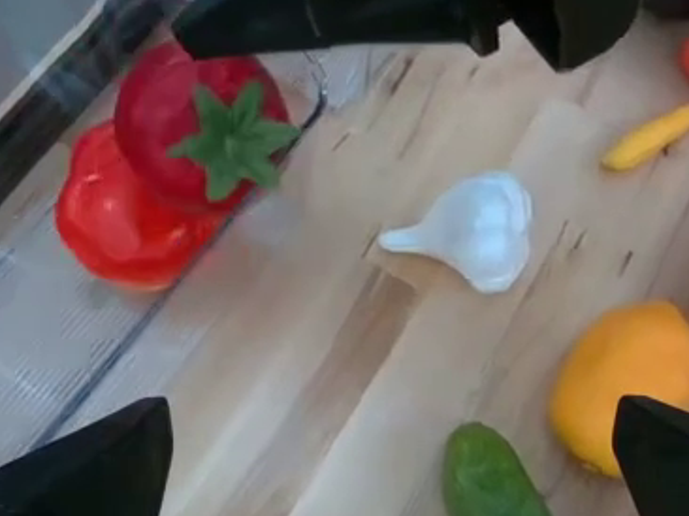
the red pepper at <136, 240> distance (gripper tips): 19 cm
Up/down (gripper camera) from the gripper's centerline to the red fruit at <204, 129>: up
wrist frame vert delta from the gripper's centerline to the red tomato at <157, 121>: 5 cm up
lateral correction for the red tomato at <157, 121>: left
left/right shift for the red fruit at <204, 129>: 6 cm left
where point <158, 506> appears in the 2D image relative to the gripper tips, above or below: below
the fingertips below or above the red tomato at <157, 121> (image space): below
